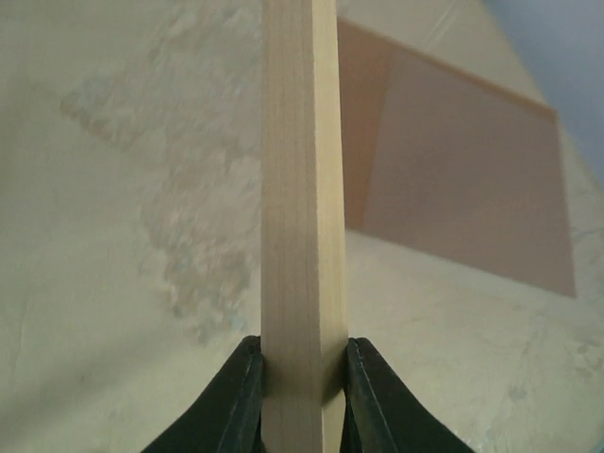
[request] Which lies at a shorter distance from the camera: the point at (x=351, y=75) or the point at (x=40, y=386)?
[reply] the point at (x=40, y=386)
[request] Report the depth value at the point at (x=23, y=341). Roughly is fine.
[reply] 11 inches
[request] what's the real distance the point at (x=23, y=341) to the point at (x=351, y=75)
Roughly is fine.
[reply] 17 inches
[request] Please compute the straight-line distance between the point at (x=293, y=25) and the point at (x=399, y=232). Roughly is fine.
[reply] 14 inches
